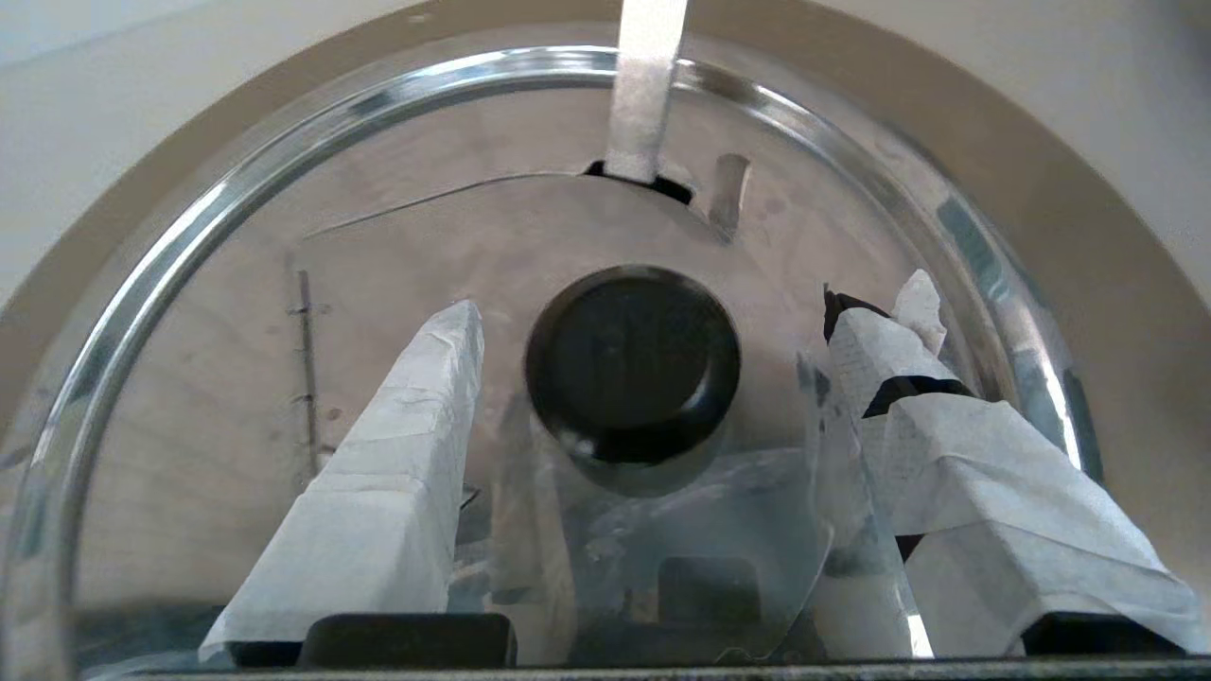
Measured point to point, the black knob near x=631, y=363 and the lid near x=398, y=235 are nine centimetres apart.
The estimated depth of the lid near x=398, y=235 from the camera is seventeen centimetres.
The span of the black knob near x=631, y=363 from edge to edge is four centimetres.
